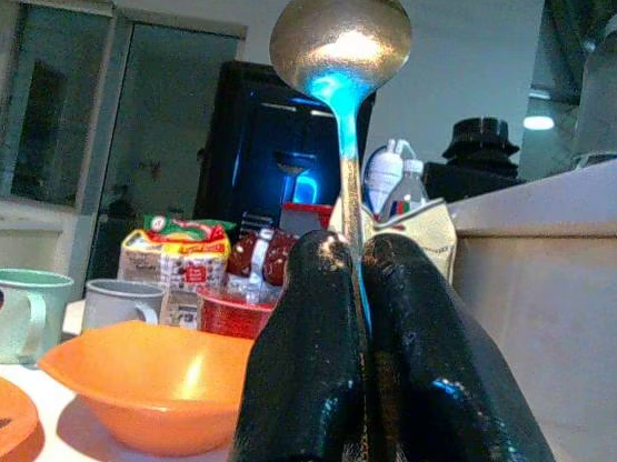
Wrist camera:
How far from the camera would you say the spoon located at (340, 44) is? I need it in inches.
~5.0 inches.
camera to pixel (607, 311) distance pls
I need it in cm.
~27.4 centimetres.
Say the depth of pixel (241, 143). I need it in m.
~0.755 metres.
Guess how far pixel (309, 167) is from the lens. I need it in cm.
~75.6 centimetres.
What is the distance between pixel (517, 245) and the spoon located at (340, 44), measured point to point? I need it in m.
~0.343 metres.
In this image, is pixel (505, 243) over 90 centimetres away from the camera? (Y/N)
N.
